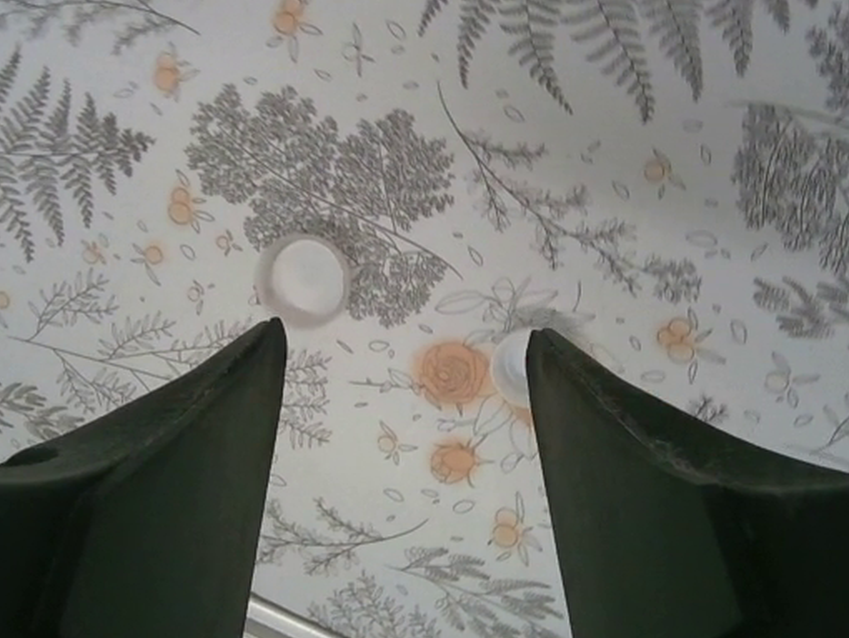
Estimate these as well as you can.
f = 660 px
Please report the distance between the lens and the white cap. Report lengths in inches. Tell me briefly.
Answer:
Close to 11.2 inches.
I'm wondering whether the white cap is less wide than 4 inches. Answer yes or no.
Answer:
yes
